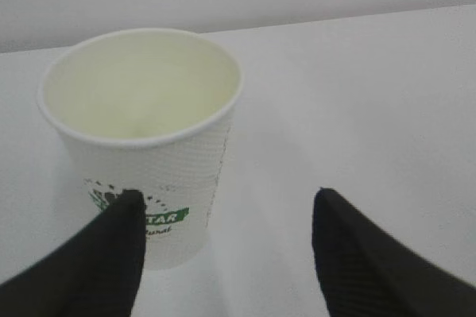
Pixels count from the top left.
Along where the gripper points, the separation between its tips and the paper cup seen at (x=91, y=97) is ten centimetres.
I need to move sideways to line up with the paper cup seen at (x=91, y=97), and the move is seven centimetres left.
